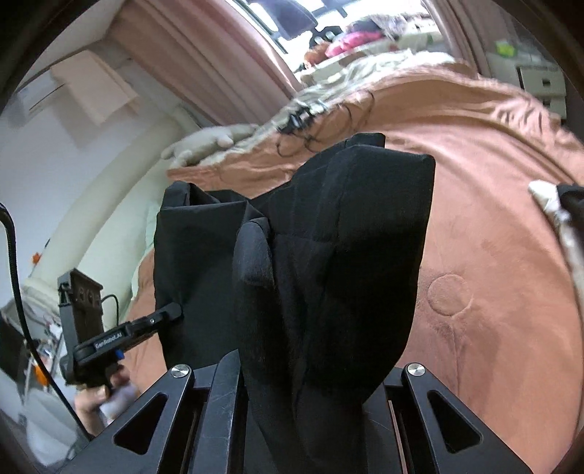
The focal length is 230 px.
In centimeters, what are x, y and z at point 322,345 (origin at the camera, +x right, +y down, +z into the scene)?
(0.9, 3.0, 6.8)

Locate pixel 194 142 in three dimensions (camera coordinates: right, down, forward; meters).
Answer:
(-0.583, -0.632, 1.097)

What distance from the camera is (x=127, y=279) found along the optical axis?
40.24 inches

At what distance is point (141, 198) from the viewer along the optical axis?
117.8 centimetres

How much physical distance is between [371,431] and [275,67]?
1.671 metres

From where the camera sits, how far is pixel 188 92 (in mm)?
1326

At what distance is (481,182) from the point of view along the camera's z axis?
0.832ft

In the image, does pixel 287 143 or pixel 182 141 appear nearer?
pixel 287 143

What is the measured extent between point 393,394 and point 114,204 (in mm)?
1572

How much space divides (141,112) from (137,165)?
2.050 feet

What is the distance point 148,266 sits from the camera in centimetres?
93.3

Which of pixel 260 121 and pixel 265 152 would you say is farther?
pixel 260 121

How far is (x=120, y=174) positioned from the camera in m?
1.101

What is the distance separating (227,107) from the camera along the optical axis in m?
1.439

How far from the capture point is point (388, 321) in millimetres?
60

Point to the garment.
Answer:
[329, 254]

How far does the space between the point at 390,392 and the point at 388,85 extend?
2.544ft

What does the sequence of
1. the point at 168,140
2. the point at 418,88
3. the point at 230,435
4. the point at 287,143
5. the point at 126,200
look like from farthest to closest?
the point at 168,140 > the point at 126,200 > the point at 287,143 > the point at 418,88 > the point at 230,435
